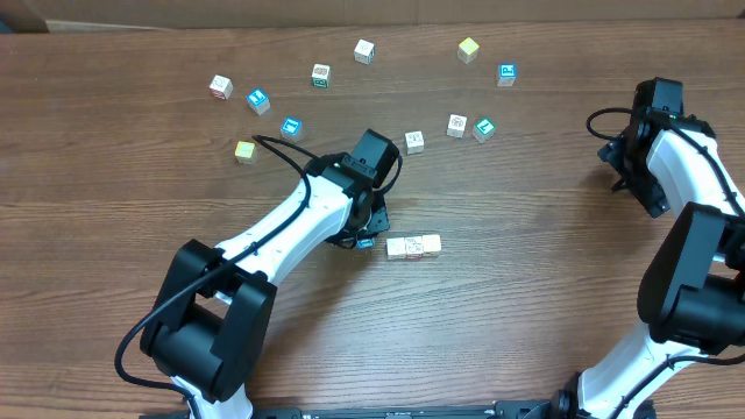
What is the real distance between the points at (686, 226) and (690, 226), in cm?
0.9
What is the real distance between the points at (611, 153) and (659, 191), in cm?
9.2
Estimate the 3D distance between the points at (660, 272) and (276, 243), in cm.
37.2
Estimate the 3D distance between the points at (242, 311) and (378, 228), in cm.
37.1
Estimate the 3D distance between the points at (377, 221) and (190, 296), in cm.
38.0
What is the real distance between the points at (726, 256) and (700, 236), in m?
0.07
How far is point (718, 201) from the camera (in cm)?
50.5
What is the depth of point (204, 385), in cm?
46.4
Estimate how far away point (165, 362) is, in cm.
47.3
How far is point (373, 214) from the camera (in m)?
0.80
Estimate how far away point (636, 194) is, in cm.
82.5
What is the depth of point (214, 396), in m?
0.46
